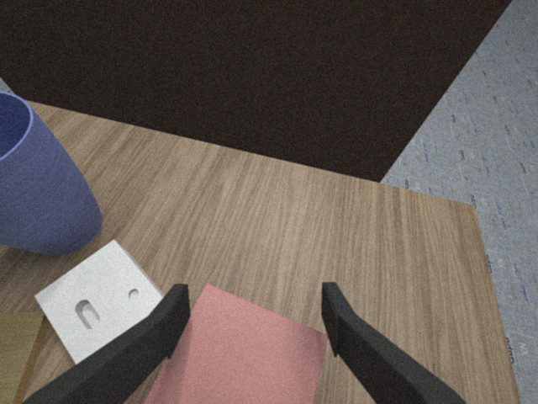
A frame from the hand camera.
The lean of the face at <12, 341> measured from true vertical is 90°.
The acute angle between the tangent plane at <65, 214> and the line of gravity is 6°.
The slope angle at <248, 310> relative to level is 0°.
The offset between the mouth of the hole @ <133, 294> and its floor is 4 millimetres.
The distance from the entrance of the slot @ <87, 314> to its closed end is 10 millimetres.
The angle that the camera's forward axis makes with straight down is 33°.
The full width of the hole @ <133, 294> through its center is 8 millimetres.
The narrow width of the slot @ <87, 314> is 10 millimetres.
